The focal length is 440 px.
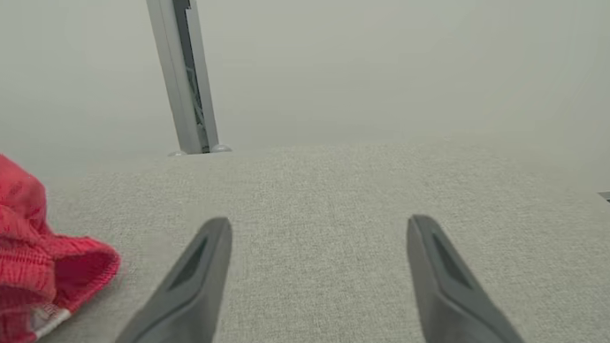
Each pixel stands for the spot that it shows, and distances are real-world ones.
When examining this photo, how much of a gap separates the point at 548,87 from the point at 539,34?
102 mm

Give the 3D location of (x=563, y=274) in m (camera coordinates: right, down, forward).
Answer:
(0.164, 0.066, 0.271)

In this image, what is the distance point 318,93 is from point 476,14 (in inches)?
11.17

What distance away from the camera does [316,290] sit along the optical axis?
0.263 metres

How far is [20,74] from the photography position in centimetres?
68.5

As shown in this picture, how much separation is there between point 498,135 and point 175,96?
502 mm

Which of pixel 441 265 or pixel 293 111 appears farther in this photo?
pixel 293 111

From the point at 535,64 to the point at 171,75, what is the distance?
0.617 metres

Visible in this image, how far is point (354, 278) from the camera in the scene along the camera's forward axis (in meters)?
0.271

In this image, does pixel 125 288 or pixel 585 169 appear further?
pixel 585 169

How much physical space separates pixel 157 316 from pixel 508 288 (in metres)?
0.242

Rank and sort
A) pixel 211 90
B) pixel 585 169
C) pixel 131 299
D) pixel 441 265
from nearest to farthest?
pixel 441 265 < pixel 131 299 < pixel 211 90 < pixel 585 169

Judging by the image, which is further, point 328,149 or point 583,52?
point 583,52

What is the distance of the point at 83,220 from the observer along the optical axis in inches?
13.39

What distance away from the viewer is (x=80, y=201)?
0.370m

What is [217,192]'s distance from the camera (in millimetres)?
376

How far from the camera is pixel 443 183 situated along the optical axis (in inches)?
15.00

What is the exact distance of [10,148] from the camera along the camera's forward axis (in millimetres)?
735

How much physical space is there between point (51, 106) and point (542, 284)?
0.735 meters

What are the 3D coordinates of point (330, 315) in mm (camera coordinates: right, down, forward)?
(14, 82, 246)

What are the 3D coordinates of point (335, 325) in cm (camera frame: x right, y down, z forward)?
(1.7, 8.6, 23.9)

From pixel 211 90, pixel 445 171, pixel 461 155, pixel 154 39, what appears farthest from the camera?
pixel 211 90

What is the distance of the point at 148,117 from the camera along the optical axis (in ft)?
2.426
